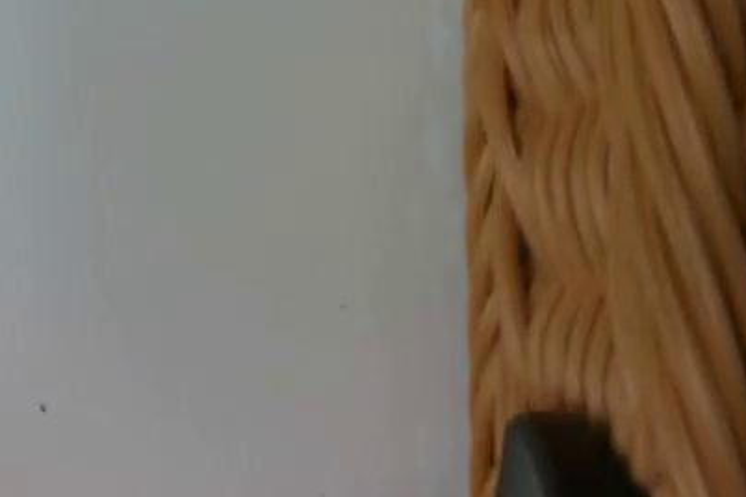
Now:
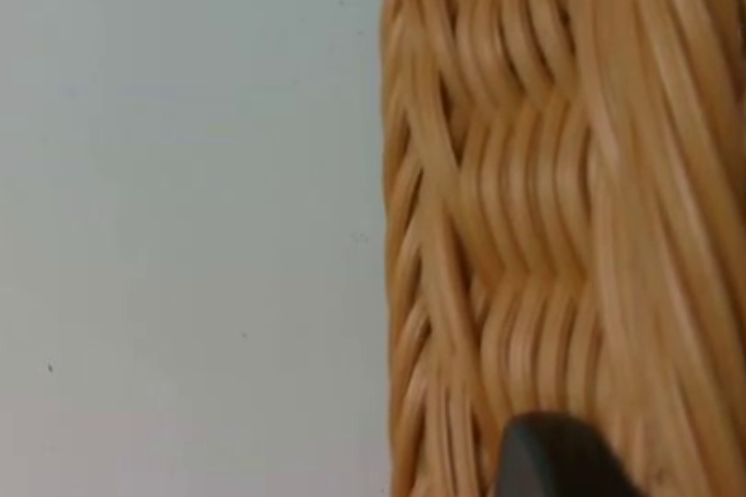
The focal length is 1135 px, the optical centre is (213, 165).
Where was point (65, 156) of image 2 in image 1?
[37, 36]
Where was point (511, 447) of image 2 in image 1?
on the gripper
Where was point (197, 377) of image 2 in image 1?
[286, 369]
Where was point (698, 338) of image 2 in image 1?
moved
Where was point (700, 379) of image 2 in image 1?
moved
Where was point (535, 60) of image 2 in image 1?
moved
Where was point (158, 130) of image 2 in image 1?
out of view
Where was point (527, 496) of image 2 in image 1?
on the gripper
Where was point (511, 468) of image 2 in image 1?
on the gripper
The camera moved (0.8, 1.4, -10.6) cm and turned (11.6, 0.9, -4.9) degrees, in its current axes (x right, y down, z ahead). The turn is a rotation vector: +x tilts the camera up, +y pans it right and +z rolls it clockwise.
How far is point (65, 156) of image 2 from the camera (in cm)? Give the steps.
In image 1: (37, 36)
Lens distortion: small
With the camera's turn undone = (37, 36) rotated by (-11.6, -0.9, 4.9) degrees = (21, 251)
Disparity in y = 251 - 156 = 95 px
Pixels from centre = 251 - 165 = 86 px
Depth = (focal length * move down - pixels from centre * move ahead) / disparity = (1135 * 1.4 - 86 * (-10.6)) / 95 = (1589 - (-911.6)) / 95 = 2500.6 / 95 = 26.3 cm
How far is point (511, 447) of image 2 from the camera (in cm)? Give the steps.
In image 1: it moves with the camera, so can't triangulate
Depth: about 11.3 cm
